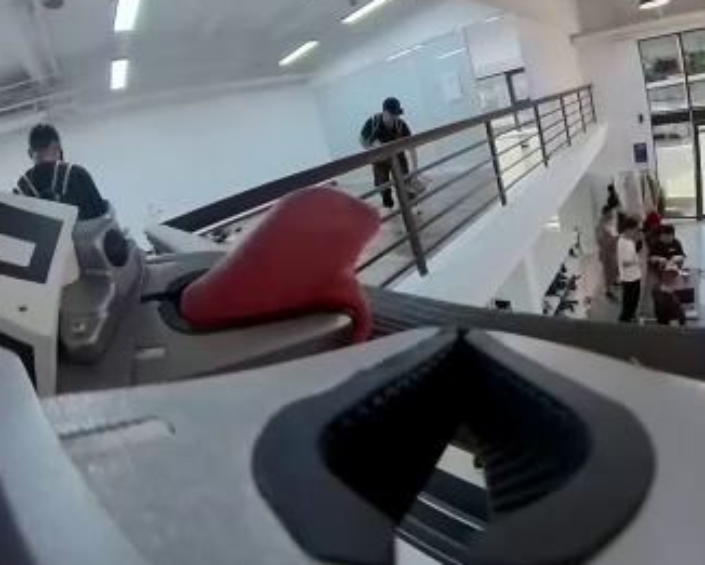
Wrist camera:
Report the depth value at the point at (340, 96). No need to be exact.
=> 19 ft
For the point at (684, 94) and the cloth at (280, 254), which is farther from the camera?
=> the point at (684, 94)
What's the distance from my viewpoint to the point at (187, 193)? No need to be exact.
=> 20 ft
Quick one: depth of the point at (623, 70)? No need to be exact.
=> 13 ft
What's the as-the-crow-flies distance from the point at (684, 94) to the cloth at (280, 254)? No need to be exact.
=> 25 ft
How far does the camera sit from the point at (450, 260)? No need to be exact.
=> 7 ft
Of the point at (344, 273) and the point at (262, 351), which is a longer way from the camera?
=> the point at (344, 273)
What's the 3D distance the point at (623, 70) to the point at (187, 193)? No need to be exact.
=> 29 ft
